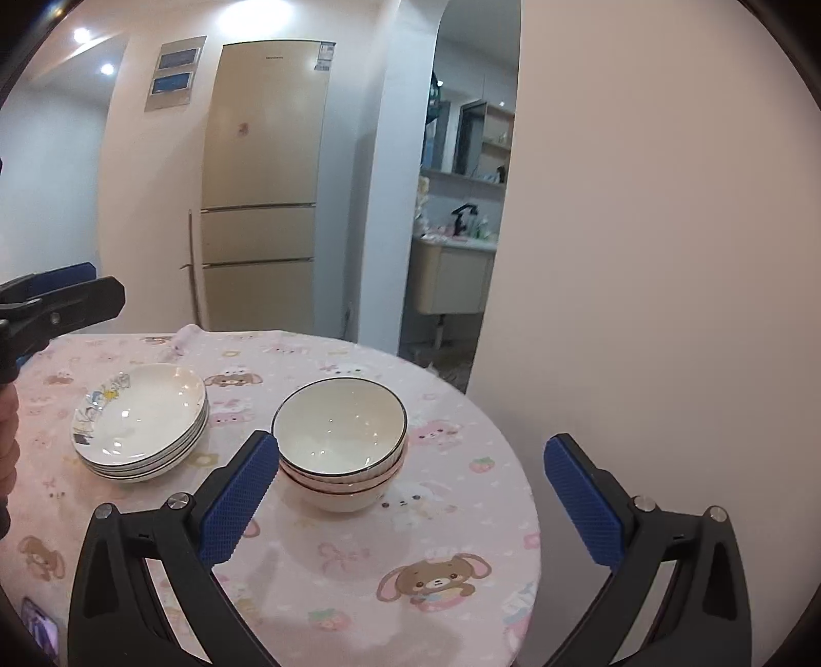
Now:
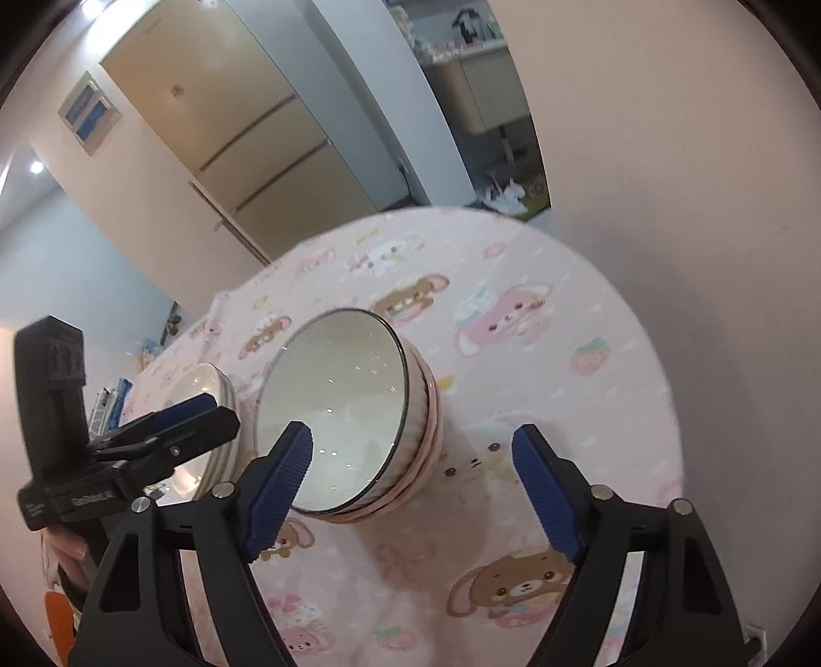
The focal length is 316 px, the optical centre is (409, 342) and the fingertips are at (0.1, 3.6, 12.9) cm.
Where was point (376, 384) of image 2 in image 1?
[363, 432]
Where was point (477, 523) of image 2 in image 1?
[402, 539]
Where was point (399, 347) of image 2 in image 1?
[404, 406]
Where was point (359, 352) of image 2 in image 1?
[365, 407]
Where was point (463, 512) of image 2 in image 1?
[393, 530]
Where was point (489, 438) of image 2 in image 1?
[413, 492]
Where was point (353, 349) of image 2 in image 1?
[361, 404]
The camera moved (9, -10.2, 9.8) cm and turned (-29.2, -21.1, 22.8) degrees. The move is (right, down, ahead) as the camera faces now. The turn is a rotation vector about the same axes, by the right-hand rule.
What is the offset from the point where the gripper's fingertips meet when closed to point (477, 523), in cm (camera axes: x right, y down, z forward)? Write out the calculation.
Same point in image 1: (402, 539)
Lens distortion: large, but it mostly cancels out here
With the camera's turn undone = (402, 539) rotated by (29.2, 21.1, -22.8) degrees = (557, 333)
Shift in y = 333 - 523 = -190 px
Pixels from centre = 333 - 342 = -9 px
Depth = (focal length * move down - pixels from centre * move ahead) / shift = (316 * (-10.2) - (-9) * 9.8) / (-190) = (-3223.2 - (-88.2)) / (-190) = -3135 / (-190) = 16.5 cm
Right of the camera ≈ 4.1 cm
Down from the camera ≈ 10.9 cm
Offset = (right, down, depth) - fingertips = (4.1, 10.9, 16.5) - (0.1, 3.6, 12.9) = (4.0, 7.3, 3.6) cm
Would the fingertips close on that exact spot? no
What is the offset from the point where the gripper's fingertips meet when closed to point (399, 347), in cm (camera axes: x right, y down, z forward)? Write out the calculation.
Same point in image 1: (404, 406)
Lens distortion: small
With the camera's turn undone = (404, 406) rotated by (29.2, 21.1, -22.8) degrees = (520, 213)
Shift in y = 213 - 347 = -134 px
Pixels from centre = 213 - 342 = -129 px
Depth = (focal length * move down - pixels from centre * move ahead) / shift = (316 * (-10.2) - (-129) * 9.8) / (-134) = (-3223.2 - (-1264.2)) / (-134) = -1959 / (-134) = 14.6 cm
Right of the camera = (x - centre x) * depth / focal length = (399 - 409) * 14.6 / 316 = -0.5 cm
Down from the camera = (y - centre y) * depth / focal length = (347 - 342) * 14.6 / 316 = 0.2 cm
Offset = (right, down, depth) - fingertips = (-0.5, 0.2, 14.6) - (0.1, 3.6, 12.9) = (-0.6, -3.4, 1.7) cm
Would the fingertips close on that exact spot? no
